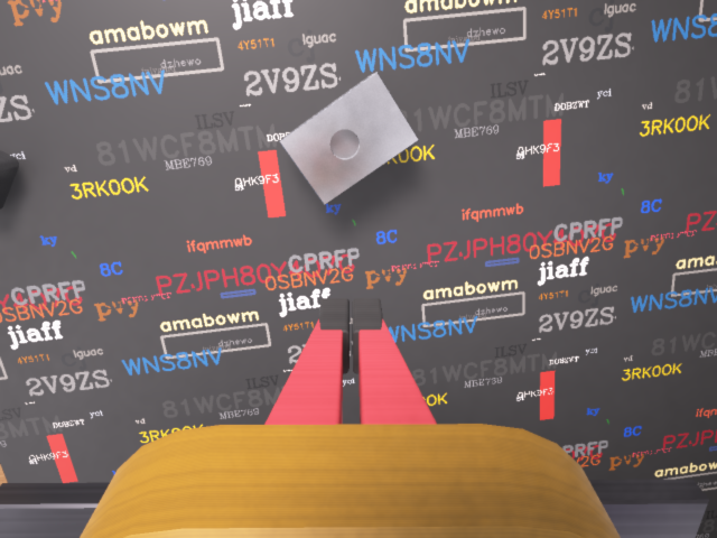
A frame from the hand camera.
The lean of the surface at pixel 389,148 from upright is 90 degrees.
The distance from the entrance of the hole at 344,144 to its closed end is 0.9 centimetres.
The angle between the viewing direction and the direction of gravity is 19 degrees.
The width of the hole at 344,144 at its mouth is 1.9 centimetres.
